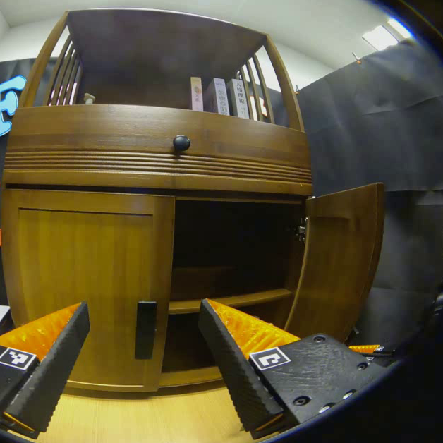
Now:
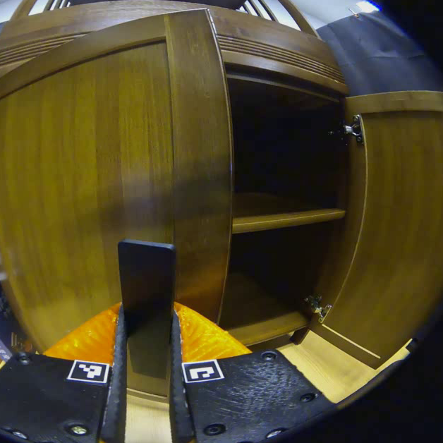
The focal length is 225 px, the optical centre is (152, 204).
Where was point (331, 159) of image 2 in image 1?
[285, 249]
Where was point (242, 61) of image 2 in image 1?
[210, 185]
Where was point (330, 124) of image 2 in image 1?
[289, 221]
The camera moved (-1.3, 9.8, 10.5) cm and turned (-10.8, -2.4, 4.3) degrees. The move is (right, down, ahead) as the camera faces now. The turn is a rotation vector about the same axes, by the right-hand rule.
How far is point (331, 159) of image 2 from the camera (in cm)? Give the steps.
Same point in image 1: (285, 249)
Lens distortion: too large to triangulate
Depth ≈ 29.3 cm
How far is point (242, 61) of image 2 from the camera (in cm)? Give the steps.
Same point in image 1: (210, 185)
Lens distortion: too large to triangulate
Depth ≈ 20.7 cm
